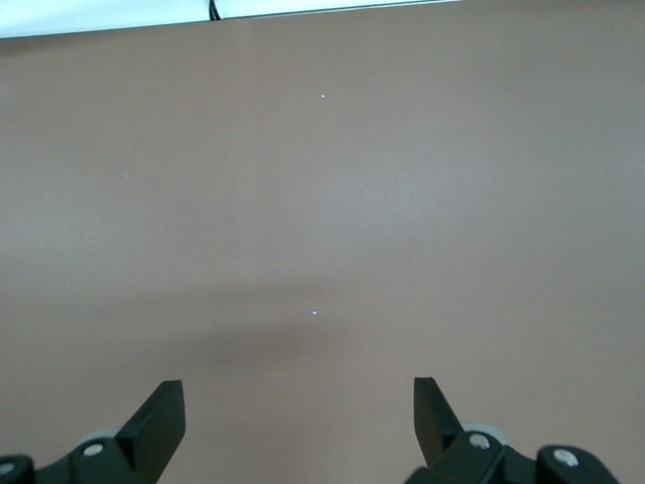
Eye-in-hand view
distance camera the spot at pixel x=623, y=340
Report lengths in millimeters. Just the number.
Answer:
624
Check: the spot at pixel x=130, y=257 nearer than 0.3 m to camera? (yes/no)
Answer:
no
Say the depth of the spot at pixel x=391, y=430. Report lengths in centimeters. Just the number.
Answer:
63.6
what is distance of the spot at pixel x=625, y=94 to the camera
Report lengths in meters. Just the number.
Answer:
0.612
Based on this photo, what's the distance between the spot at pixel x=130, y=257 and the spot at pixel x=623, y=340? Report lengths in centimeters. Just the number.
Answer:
81.3
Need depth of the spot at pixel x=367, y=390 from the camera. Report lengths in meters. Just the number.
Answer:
0.635
